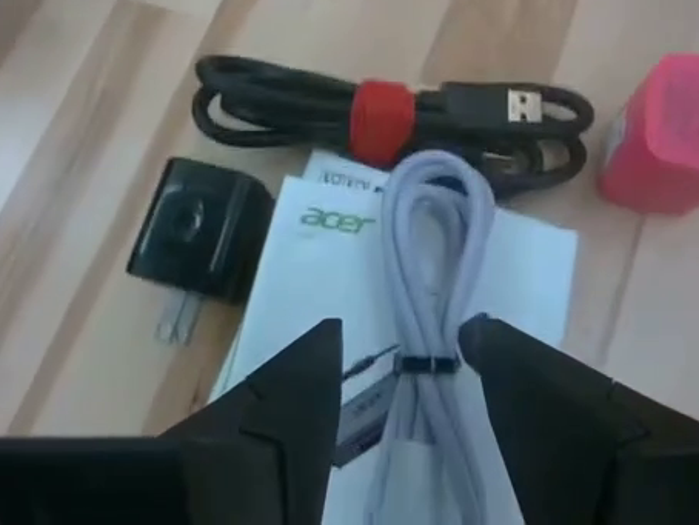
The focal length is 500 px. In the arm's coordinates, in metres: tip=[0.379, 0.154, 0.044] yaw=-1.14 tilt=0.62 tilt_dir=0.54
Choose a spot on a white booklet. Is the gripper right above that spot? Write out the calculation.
White booklet: at (321, 271)
Spot straight below the gripper: (413, 340)
Error right in the picture ~ -0.025 m
Error up in the picture ~ 0.020 m
Picture right, in the arm's axes = (cos(yaw), sin(yaw)) = (cos(-1.14), sin(-1.14)) = (0.418, -0.909)
Picture up, in the arm's axes = (-sin(yaw), cos(yaw)) = (0.909, 0.418)
Move = error right * picture right + error up * picture up = -0.025 * (0.418, -0.909) + 0.020 * (0.909, 0.418) = (0.008, 0.031) m
New position = tip + move = (0.379, 0.154) + (0.008, 0.031) = (0.387, 0.185) m
Distance to move = sqrt(0.008**2 + 0.031**2) = 0.032 m
Lined up (within 0.02 m)? 0.032 >= 0.02, so no
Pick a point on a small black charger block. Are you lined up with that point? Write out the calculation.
Small black charger block: at (204, 230)
Spot straight below the gripper: (413, 340)
Error right in the picture ~ -0.060 m
Error up in the picture ~ 0.034 m
Picture right, in the arm's axes = (cos(yaw), sin(yaw)) = (cos(-1.14), sin(-1.14)) = (0.418, -0.909)
Picture up, in the arm's axes = (-sin(yaw), cos(yaw)) = (0.909, 0.418)
Move = error right * picture right + error up * picture up = -0.060 * (0.418, -0.909) + 0.034 * (0.909, 0.418) = (0.006, 0.069) m
New position = tip + move = (0.379, 0.154) + (0.006, 0.069) = (0.385, 0.223) m
Distance to move = sqrt(0.006**2 + 0.069**2) = 0.069 m
Lined up (within 0.02 m)? 0.069 >= 0.02, so no
